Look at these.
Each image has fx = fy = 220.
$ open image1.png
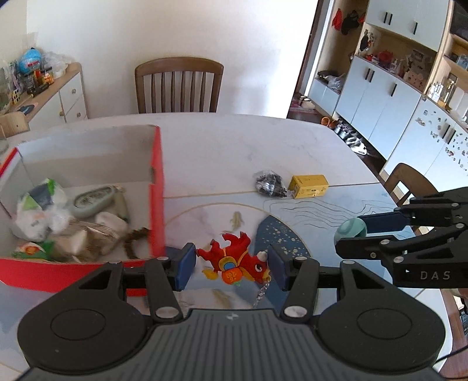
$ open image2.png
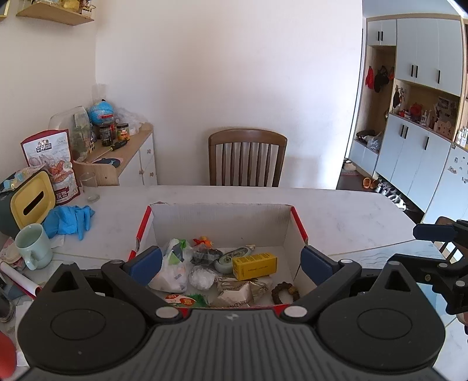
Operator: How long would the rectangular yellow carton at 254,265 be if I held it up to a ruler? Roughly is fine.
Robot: 78 mm.
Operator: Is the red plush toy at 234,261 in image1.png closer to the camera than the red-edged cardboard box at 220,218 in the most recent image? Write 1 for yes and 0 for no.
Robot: 1
